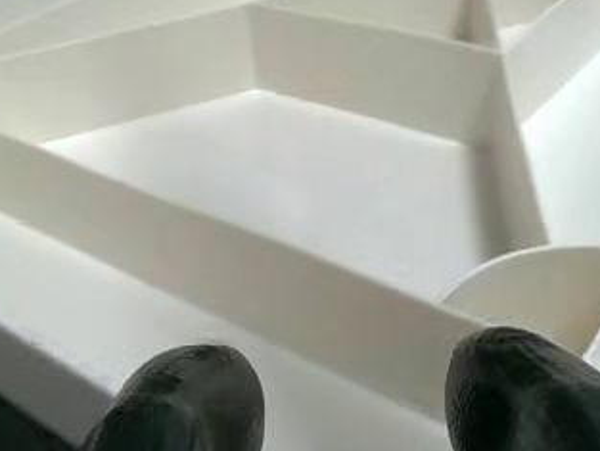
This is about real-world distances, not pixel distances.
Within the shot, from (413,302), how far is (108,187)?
0.09 metres

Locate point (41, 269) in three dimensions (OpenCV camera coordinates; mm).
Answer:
(-67, 12, 199)

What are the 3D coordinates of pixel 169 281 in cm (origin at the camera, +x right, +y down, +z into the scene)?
(-3.1, 1.4, 18.5)

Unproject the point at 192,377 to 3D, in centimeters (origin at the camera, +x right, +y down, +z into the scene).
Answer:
(-1.2, 1.7, 8.5)

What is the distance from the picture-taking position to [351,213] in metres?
0.20

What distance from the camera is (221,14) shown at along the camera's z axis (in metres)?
0.25

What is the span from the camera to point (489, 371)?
8.6 cm

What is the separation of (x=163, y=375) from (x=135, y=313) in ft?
0.33

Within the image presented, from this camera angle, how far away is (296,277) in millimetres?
156

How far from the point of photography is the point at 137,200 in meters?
0.19

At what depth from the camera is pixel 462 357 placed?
0.315 feet

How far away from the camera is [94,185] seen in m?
0.20

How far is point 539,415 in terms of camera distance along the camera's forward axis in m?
0.07

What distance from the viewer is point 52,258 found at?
0.666 feet

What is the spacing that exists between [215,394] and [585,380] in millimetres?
39
